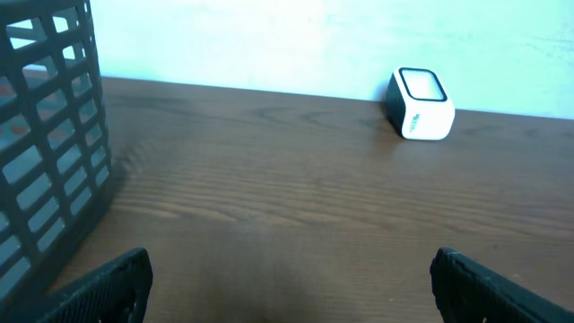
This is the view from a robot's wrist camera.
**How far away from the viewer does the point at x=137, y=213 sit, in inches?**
approximately 12.2 in

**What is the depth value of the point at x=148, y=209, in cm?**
approximately 31.7 cm

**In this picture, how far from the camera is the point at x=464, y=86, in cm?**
approximately 60.4 cm

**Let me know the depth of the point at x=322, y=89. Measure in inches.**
approximately 23.7 in

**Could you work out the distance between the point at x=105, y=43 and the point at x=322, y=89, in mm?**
approximately 426 mm

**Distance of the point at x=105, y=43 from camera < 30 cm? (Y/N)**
N

